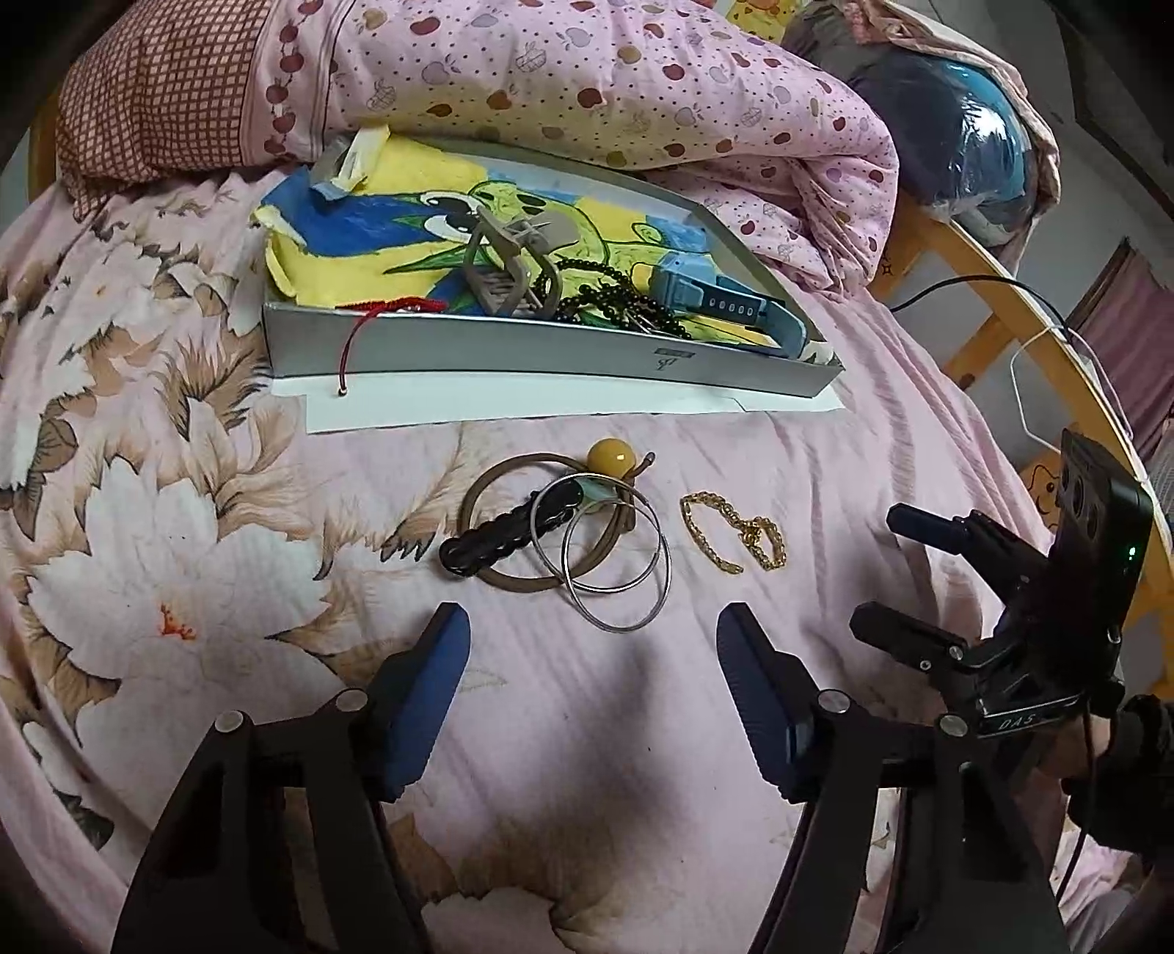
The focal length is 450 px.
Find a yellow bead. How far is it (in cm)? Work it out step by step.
Location: (613, 457)
Endpoints: (588, 450), (638, 464)
Span in the image = √((638 - 588)² + (464 - 450)²) = 52 px
True span ≈ 1.9 cm
Distance = focal length × true span / span in the image = 450 × 1.9 / 52 = 16.4 cm
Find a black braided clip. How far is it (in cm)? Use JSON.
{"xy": [500, 540], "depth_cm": 14.0}
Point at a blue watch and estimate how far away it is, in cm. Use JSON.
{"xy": [727, 301], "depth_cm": 23.8}
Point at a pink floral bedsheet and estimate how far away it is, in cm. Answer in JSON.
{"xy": [221, 588], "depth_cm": 9.8}
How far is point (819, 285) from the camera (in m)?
0.445
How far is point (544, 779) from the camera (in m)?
0.105
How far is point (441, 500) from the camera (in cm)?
14.6
